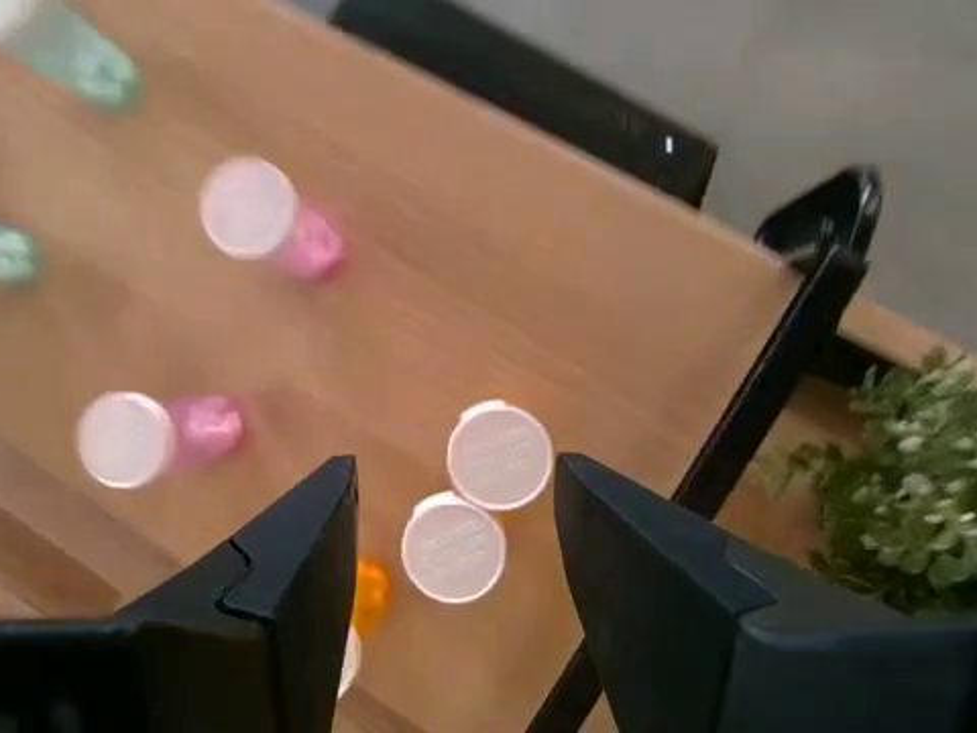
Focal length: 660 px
<question>If you stood facing the lens, would the white cap located at (501,448) be on your right compared to the green potted plant located at (931,491)?
a) no
b) yes</question>
<answer>b) yes</answer>
<question>If I poke the right side of the white cap located at (501,448), as seen in the image, does it move closer to the green potted plant located at (931,491)?
a) no
b) yes</question>
<answer>a) no</answer>
